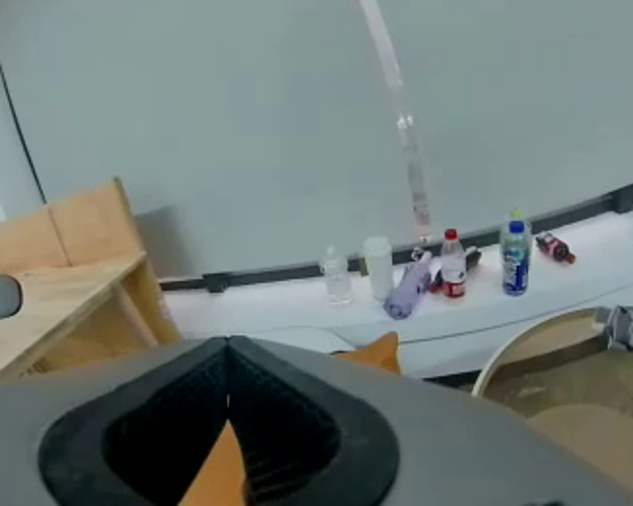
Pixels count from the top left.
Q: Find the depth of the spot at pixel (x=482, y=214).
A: 95.3 cm
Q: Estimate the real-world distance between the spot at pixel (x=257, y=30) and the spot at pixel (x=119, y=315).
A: 104.2 cm
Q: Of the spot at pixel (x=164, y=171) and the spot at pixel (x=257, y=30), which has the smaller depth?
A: the spot at pixel (x=257, y=30)
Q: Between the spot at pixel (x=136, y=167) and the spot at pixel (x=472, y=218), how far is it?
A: 122.1 cm
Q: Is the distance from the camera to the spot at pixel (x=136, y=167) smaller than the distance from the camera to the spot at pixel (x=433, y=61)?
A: no
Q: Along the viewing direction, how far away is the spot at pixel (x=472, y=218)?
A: 96.2 cm
